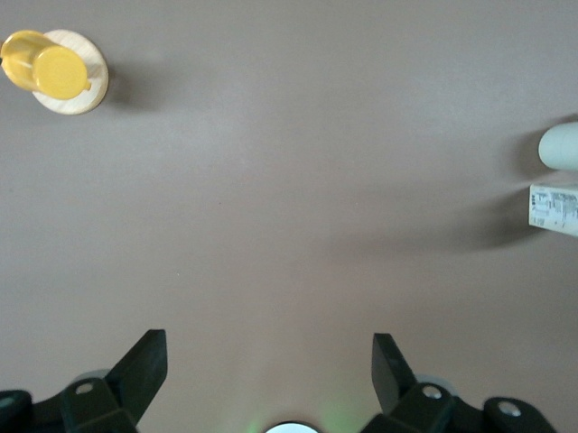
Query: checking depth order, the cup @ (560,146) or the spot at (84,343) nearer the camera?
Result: cup @ (560,146)
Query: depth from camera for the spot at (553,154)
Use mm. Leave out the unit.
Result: 558
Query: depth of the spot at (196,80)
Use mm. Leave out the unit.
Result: 579
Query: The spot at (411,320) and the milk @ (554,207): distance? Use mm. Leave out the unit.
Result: 304
